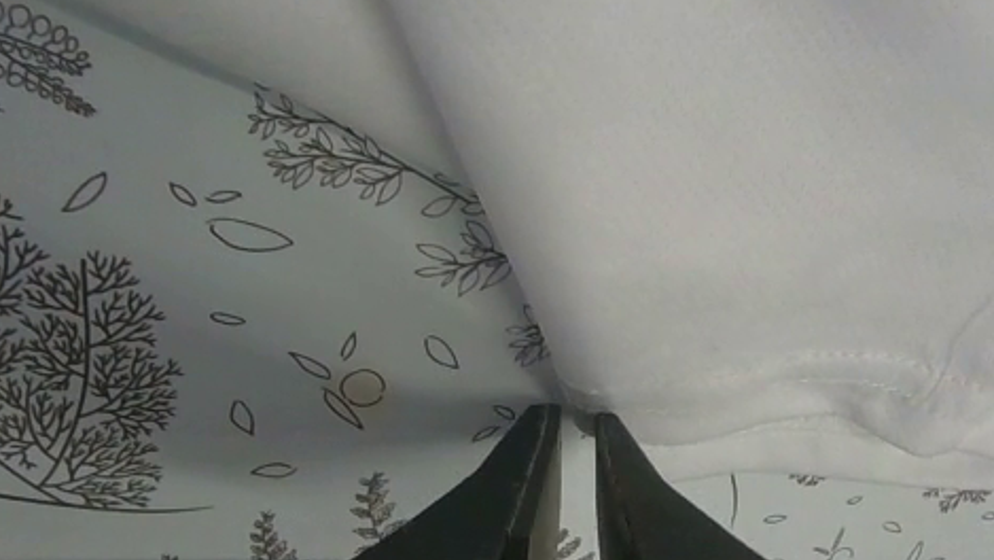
(1) left or right to line up w/ the white cloth at x=857, y=126?
Solution: Right
(2) How far is the white cloth at x=857, y=126 beyond where the jaws currently end, along the gripper axis?
Solution: Around 3.0 centimeters
